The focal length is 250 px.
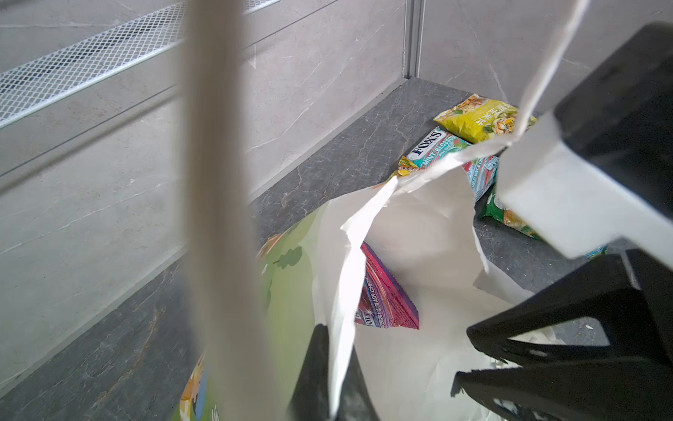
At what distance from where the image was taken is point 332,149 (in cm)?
55.6

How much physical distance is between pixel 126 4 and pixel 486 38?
668 mm

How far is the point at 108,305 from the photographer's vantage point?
412 millimetres

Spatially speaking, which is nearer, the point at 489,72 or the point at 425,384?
the point at 425,384

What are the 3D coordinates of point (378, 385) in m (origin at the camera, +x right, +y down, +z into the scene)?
(0.043, 0.167, 0.262)

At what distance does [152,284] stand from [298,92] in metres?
0.426

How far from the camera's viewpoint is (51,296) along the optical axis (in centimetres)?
36.5

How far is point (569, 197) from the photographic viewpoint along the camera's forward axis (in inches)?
2.64

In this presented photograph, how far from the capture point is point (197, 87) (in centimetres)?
35.8

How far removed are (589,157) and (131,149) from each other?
0.465 meters

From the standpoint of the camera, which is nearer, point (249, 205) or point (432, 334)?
point (432, 334)

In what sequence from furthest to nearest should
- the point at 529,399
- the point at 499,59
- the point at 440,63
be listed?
the point at 440,63, the point at 499,59, the point at 529,399

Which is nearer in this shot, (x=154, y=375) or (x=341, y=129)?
(x=154, y=375)

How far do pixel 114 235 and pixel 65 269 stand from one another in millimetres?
72

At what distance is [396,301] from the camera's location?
25.5cm

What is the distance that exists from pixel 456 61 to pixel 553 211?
0.710m

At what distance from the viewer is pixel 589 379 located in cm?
9.0

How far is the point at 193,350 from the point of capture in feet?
1.152

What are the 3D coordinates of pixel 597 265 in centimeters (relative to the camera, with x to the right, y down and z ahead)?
(11.5, 2.2, 11.2)

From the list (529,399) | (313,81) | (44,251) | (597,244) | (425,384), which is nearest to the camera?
(597,244)

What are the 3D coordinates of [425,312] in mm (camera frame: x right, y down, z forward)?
(91, 98, 262)

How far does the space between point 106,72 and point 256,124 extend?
0.256 m

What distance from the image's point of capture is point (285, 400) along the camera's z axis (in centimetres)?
10.6
